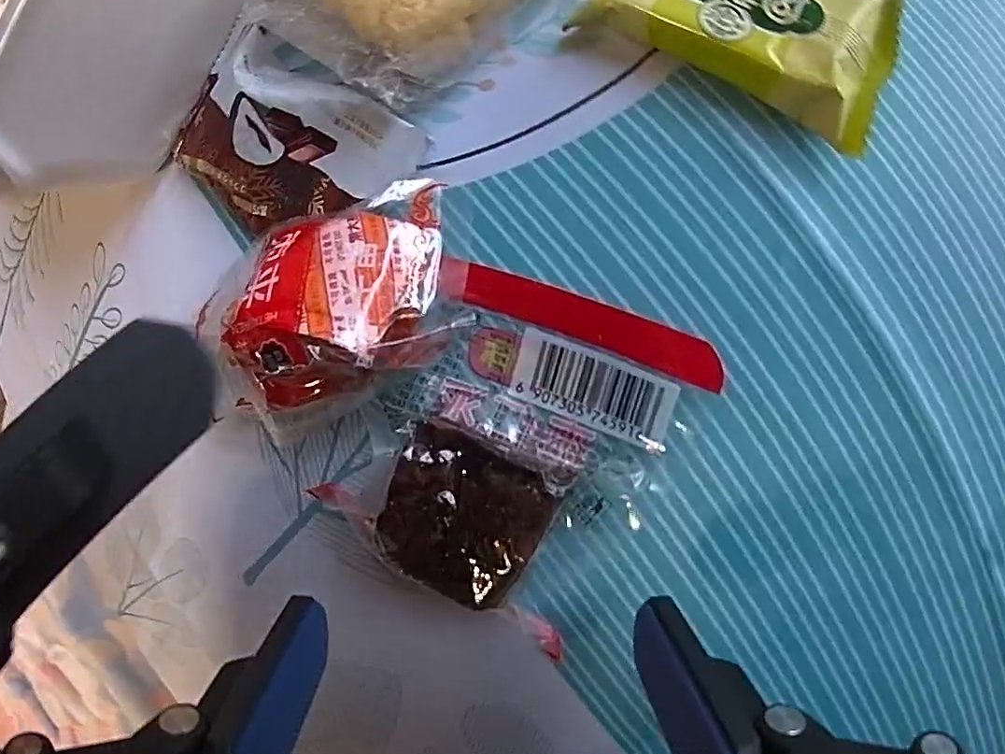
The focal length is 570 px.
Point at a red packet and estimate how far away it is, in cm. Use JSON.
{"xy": [329, 320], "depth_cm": 11.1}
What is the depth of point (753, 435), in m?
0.115
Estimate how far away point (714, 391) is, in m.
0.116
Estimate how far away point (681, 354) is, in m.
0.116
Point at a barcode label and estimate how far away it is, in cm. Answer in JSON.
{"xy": [597, 385], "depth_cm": 12.4}
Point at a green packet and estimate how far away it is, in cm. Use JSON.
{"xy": [749, 17], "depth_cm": 8.0}
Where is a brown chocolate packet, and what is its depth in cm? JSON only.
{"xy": [259, 157], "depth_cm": 13.8}
